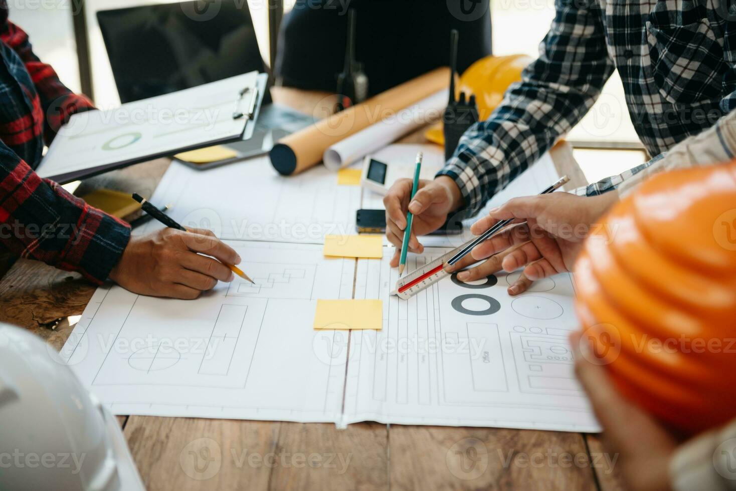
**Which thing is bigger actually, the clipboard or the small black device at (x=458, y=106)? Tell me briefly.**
The clipboard, at its longest.

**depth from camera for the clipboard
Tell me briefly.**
Somewhere near 1.17 m.

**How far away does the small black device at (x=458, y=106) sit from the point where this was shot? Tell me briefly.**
About 1.29 m from the camera.

